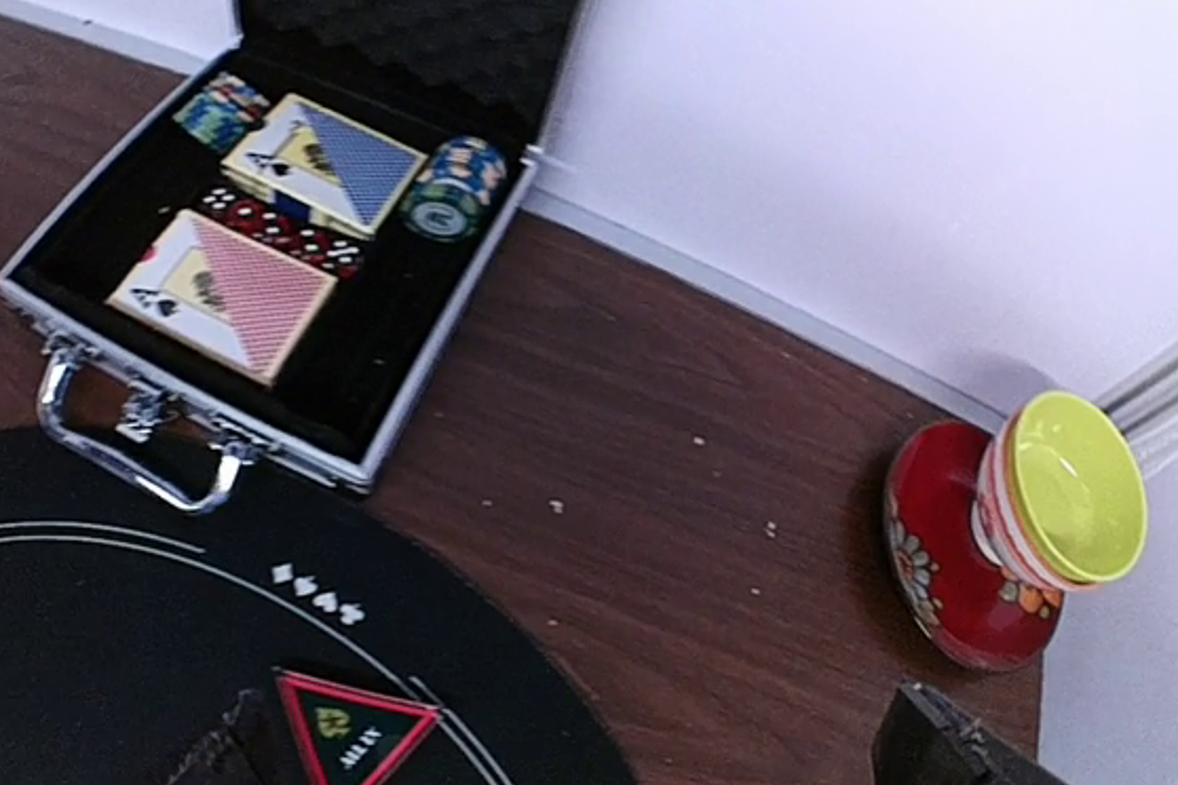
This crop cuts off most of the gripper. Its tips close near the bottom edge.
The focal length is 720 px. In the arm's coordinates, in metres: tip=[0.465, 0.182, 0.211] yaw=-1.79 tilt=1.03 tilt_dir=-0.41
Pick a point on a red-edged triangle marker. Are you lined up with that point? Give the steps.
Red-edged triangle marker: at (355, 733)
Spot straight below the gripper: (441, 767)
Error right in the picture ≈ -0.034 m
Error up in the picture ≈ 0.012 m
Picture right, in the arm's axes = (cos(yaw), sin(yaw)) = (cos(-1.79), sin(-1.79)) = (-0.217, -0.976)
Picture up, in the arm's axes = (-sin(yaw), cos(yaw)) = (0.976, -0.217)
Move = error right * picture right + error up * picture up = -0.034 * (-0.217, -0.976) + 0.012 * (0.976, -0.217) = (0.019, 0.031) m
New position = tip + move = (0.465, 0.182) + (0.019, 0.031) = (0.484, 0.213) m
Length of the move = sqrt(0.019^2 + 0.031^2) = 0.036 m
Lined up (within 0.02 m)? 0.036 >= 0.02, so no
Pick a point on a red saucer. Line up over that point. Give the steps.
Red saucer: at (989, 621)
Spot straight below the gripper: (441, 767)
Error right in the picture ≈ 0.305 m
Error up in the picture ≈ 0.061 m
Picture right, in the arm's axes = (cos(yaw), sin(yaw)) = (cos(-1.79), sin(-1.79)) = (-0.217, -0.976)
Picture up, in the arm's axes = (-sin(yaw), cos(yaw)) = (0.976, -0.217)
Move = error right * picture right + error up * picture up = 0.305 * (-0.217, -0.976) + 0.061 * (0.976, -0.217) = (-0.007, -0.311) m
New position = tip + move = (0.465, 0.182) + (-0.007, -0.311) = (0.458, -0.129) m
Length of the move = sqrt((-0.007)^2 + (-0.311)^2) = 0.311 m
Lined up before moving (within 0.02 m)? 0.311 >= 0.02, so no
